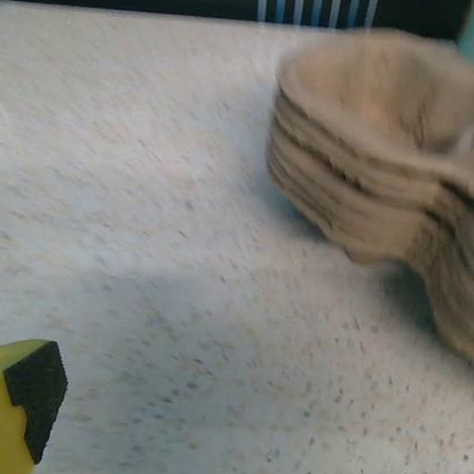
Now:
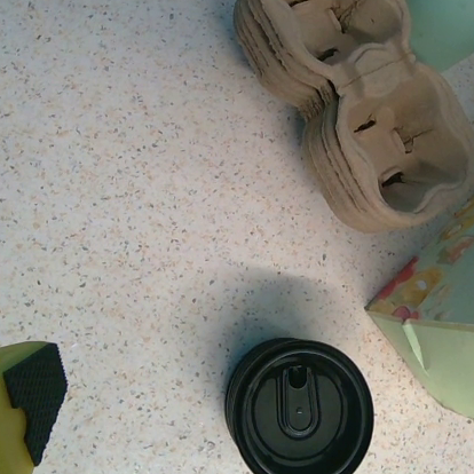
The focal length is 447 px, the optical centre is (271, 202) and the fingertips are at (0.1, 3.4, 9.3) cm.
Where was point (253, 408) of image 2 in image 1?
out of view
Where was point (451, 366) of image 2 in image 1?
out of view
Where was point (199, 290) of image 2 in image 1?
out of view
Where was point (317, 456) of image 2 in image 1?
out of view
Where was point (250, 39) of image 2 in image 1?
[300, 179]
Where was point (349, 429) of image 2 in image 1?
out of view
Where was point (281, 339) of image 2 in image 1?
out of view
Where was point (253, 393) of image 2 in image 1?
out of view
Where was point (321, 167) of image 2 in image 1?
out of view
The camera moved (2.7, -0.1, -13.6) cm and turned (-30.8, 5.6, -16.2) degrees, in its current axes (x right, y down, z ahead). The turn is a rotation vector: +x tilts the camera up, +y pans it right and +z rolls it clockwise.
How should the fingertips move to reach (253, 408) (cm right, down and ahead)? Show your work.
In image 1: out of view, so can't triangulate
Depth ≈ 28.2 cm
Right of the camera = (x - centre x) * depth / focal length = (253 - 271) * 28.2 / 447 = -1.1 cm
Down from the camera = (y - centre y) * depth / focal length = (408 - 202) * 28.2 / 447 = 13.0 cm
From the fingertips = (right, down, depth) - fingertips = (-1.1, 13.0, 28.2) - (0.1, 3.4, 9.3) = (-1.2, 9.6, 18.9) cm
If I closed now, would that point be between the fingertips? no
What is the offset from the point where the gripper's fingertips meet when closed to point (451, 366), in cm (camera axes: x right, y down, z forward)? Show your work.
In image 1: out of view, so can't triangulate
Depth ≈ 29.0 cm
Right of the camera ≈ 11.8 cm
Down from the camera ≈ 10.8 cm
From the fingertips = (right, down, depth) - fingertips = (11.8, 10.8, 29.0) - (0.1, 3.4, 9.3) = (11.7, 7.4, 19.7) cm
If I closed now, would that point be between the fingertips? no
